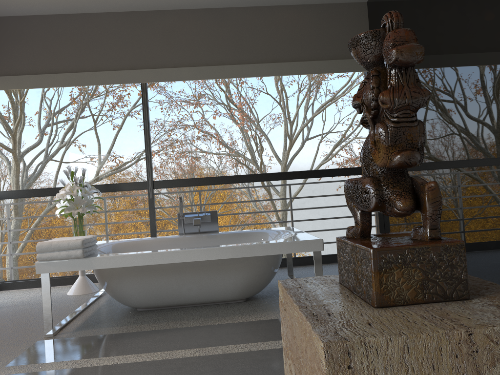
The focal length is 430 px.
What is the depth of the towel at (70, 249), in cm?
302.9
